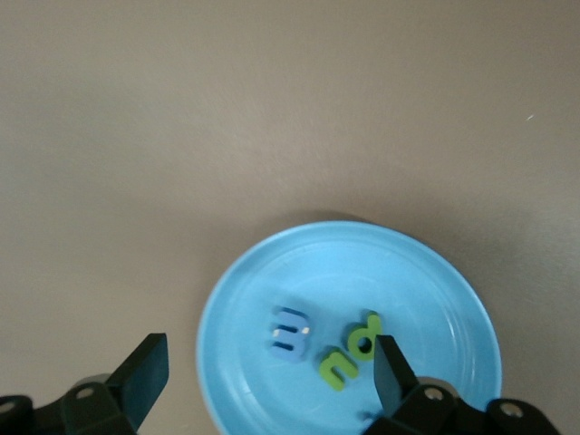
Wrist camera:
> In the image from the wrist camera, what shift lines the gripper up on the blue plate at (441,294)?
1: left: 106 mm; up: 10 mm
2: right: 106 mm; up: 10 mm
2
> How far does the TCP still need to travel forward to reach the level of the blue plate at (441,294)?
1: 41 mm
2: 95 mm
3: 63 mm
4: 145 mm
3
